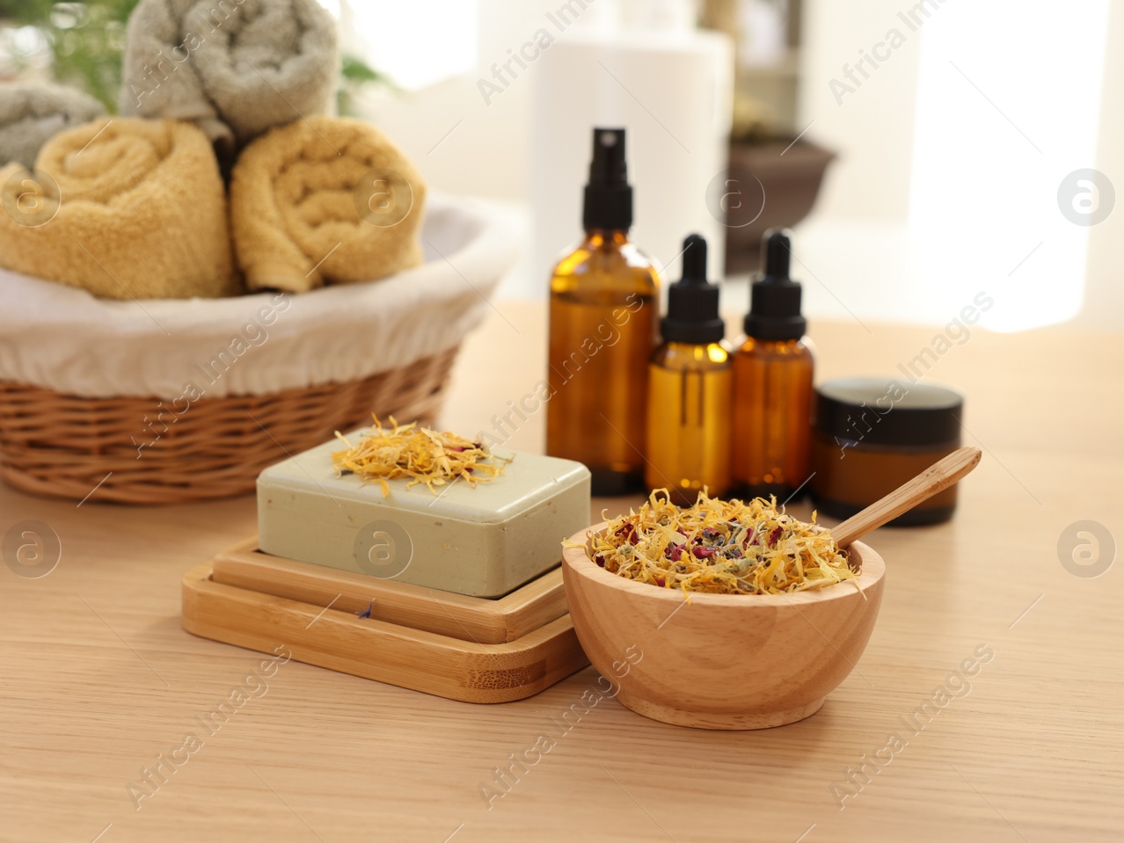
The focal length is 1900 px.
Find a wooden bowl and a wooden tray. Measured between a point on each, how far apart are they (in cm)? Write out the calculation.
Wooden bowl: pixel (721, 643), depth: about 61.4 cm
Wooden tray: pixel (381, 635), depth: about 66.5 cm
Difference in the image plane: about 11.5 cm
Depth difference = 66.5 - 61.4 = 5.1 cm
Straight-line distance = sqrt(difference in the image plane^2 + depth difference^2) = sqrt(11.5^2 + 5.1^2) = 12.6 cm
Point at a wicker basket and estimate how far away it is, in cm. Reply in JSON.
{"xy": [235, 414], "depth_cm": 81.1}
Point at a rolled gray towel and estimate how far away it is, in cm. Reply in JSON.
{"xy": [229, 50], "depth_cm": 80.4}
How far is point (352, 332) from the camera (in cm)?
80.7
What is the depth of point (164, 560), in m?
0.765
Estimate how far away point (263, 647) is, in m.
0.688
